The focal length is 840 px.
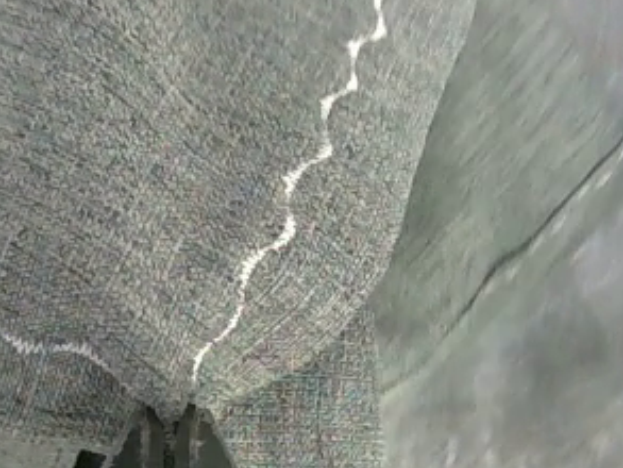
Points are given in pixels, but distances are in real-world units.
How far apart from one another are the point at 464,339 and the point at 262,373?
14.7 cm

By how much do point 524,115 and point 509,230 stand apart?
4.0 cm

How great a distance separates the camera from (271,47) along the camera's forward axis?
19.8 cm

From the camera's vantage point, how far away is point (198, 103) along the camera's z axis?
18.7 cm

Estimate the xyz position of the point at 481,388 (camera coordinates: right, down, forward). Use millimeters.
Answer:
(62, 58, 318)

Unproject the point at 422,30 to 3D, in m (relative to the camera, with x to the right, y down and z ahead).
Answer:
(0.027, -0.050, 0.220)

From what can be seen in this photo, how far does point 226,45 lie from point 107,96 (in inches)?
1.26

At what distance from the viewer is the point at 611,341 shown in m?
0.337

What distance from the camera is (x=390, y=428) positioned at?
306mm

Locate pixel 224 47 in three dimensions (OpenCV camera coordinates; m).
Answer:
(-0.020, -0.042, 0.193)

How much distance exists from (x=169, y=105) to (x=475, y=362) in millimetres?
177

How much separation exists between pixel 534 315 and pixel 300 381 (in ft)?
0.516

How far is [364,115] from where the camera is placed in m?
0.203

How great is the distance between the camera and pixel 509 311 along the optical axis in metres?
0.318

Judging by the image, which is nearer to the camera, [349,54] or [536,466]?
[349,54]

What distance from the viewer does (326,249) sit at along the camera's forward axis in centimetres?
19.0

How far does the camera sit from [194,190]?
0.595 feet

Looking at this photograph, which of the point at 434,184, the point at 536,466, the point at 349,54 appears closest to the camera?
the point at 349,54

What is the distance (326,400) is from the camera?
18.9cm

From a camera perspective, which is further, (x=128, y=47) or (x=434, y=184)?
(x=434, y=184)

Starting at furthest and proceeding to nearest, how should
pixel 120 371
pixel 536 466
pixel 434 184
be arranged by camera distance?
pixel 536 466, pixel 434 184, pixel 120 371

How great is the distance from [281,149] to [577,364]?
7.50 inches

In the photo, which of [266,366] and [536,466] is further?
[536,466]
